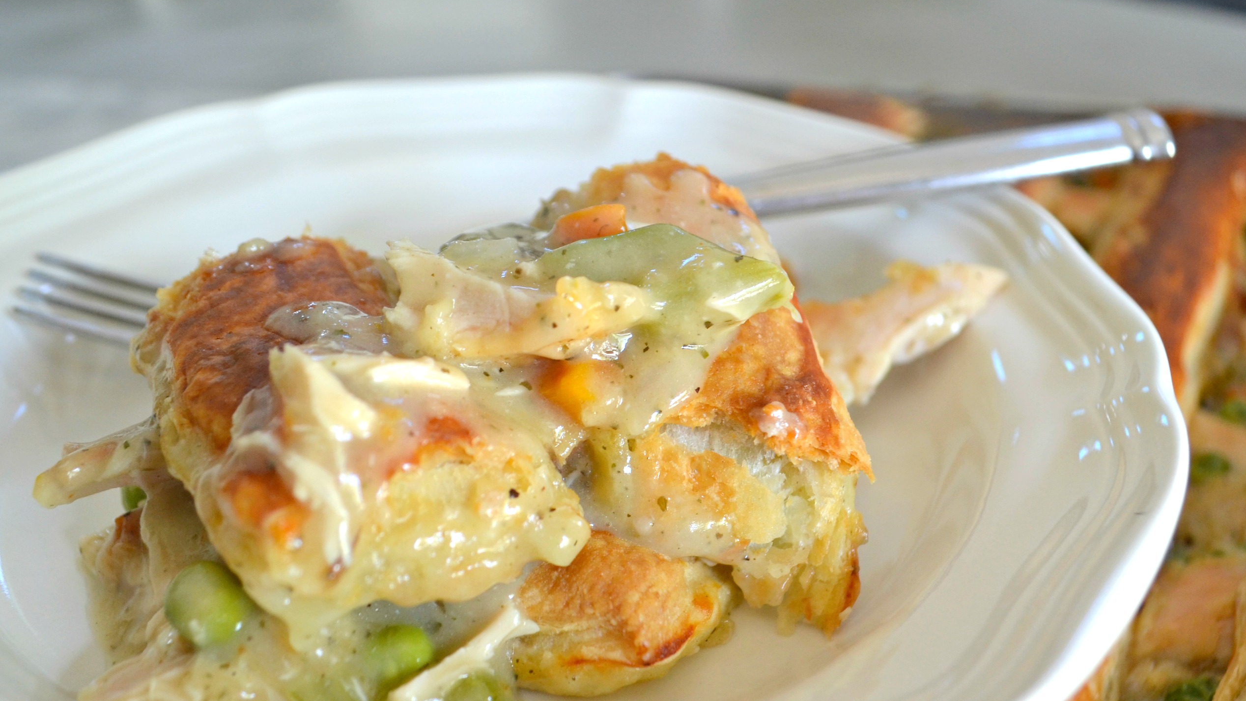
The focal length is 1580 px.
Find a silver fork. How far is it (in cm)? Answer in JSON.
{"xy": [769, 196], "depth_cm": 25.9}
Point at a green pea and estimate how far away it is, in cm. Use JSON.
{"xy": [208, 605], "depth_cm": 17.8}
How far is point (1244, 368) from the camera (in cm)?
25.2
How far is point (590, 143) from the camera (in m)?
0.283
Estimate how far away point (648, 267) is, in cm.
19.6
